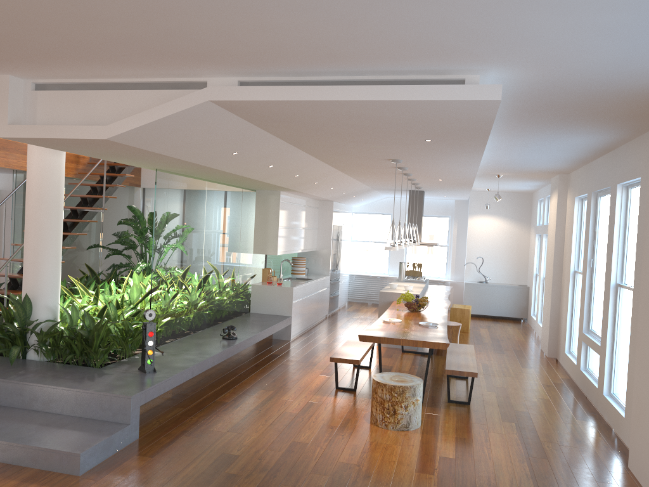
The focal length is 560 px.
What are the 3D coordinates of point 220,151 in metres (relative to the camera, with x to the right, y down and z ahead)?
(-0.92, -0.80, 4.93)

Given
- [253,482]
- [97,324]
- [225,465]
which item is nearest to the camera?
[253,482]

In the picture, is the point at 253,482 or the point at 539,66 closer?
the point at 539,66

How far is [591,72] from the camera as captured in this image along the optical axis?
3.19 m

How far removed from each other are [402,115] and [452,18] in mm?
1280

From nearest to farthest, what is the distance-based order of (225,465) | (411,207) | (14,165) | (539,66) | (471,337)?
(539,66) → (225,465) → (14,165) → (471,337) → (411,207)

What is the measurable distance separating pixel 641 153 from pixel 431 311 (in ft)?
11.1

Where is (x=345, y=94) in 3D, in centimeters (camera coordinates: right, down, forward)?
(13, -90, 340)

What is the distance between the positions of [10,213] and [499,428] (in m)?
8.09

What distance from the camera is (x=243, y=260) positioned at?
27.3 feet

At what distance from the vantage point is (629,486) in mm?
4048

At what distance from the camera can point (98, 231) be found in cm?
886

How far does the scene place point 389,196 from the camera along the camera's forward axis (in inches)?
501

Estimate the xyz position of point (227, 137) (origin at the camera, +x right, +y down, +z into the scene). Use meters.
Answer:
(-0.78, -0.86, 4.55)

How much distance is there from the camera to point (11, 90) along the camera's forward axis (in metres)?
3.98

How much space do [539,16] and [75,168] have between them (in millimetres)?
7223

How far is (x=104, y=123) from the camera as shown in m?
3.93

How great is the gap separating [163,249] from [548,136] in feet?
13.3

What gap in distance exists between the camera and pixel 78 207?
7322 millimetres

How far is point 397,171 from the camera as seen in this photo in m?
7.33

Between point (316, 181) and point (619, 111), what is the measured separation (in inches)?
176

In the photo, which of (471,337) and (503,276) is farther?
(503,276)

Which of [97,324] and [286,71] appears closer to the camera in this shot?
[286,71]
